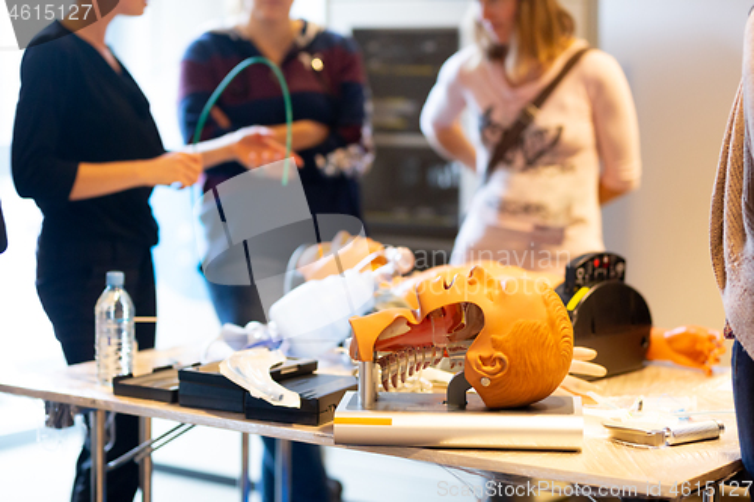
Tell which is farther away: the black tray at (150, 385) or the green flexible tube. the green flexible tube
how far the green flexible tube at (228, 82) from the surface at (346, 94) 0.39 metres
Which has the larger distance to the camera, the metal stand at (367, 385) or the plastic water bottle? the plastic water bottle
In this picture, how far from the camera is the surface at (305, 321)? 2.11 metres
Is the surface at (109, 85) in excess of 4.4 metres from the lens? nope
What's the camera's distance to the surface at (528, 115)? 2.81 metres
